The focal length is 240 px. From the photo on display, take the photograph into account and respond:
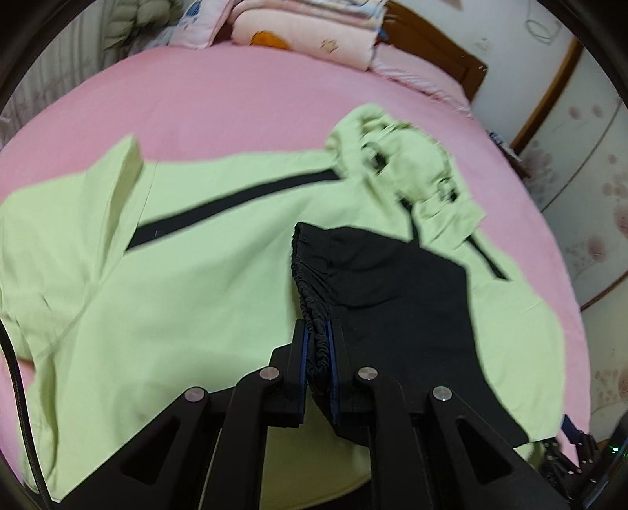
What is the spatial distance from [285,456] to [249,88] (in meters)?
0.52

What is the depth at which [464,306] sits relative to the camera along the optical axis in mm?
178

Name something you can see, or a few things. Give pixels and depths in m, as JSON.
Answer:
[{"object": "light green hooded jacket", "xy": [176, 274], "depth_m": 0.129}, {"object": "pink bed", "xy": [235, 98], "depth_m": 0.318}]

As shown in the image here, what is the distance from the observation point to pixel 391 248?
0.19m

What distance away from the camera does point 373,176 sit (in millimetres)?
235

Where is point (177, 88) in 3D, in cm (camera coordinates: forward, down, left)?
(31.6, -34.1, 25.8)

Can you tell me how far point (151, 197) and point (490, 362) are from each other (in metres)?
0.33

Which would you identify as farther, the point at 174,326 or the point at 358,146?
the point at 358,146

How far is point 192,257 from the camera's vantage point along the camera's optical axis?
0.454 feet

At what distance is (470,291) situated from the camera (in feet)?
0.68

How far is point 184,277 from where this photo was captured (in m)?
0.13

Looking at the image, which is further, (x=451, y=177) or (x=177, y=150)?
(x=451, y=177)

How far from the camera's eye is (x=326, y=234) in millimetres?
176

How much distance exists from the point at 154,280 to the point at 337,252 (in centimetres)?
12.3

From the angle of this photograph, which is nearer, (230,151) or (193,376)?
(193,376)

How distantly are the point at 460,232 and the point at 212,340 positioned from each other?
0.27 m

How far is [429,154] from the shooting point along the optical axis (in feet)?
0.93

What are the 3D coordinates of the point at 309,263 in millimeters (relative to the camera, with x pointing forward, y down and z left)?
(159, -2, 2)
